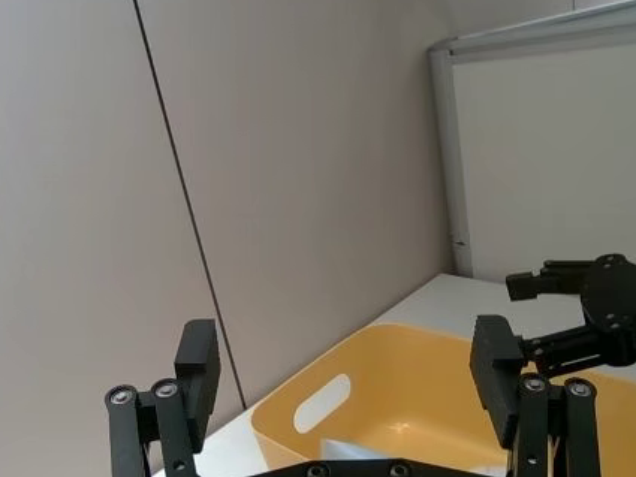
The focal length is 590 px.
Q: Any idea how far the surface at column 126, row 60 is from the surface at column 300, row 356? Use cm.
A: Estimated: 43.8 cm.
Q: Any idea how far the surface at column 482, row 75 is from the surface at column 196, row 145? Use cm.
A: Estimated: 44.8 cm.
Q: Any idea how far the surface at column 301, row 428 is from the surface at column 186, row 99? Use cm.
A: Estimated: 37.7 cm.
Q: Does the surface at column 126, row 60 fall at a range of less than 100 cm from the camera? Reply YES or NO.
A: YES.
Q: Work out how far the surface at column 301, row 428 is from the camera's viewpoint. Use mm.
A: I'd say 657 mm.
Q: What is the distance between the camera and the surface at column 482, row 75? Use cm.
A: The surface at column 482, row 75 sits about 84.8 cm away.
